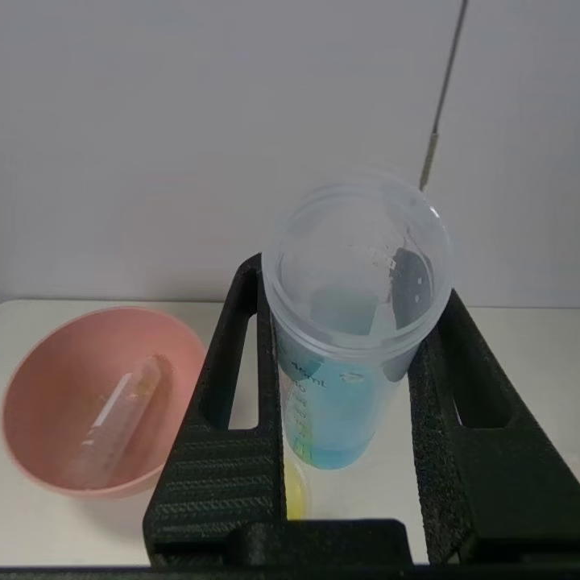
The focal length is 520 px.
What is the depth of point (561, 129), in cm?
35.6
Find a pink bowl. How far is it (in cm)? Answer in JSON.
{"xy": [76, 363], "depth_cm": 42.6}
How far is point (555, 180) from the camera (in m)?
0.391
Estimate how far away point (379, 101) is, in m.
0.343
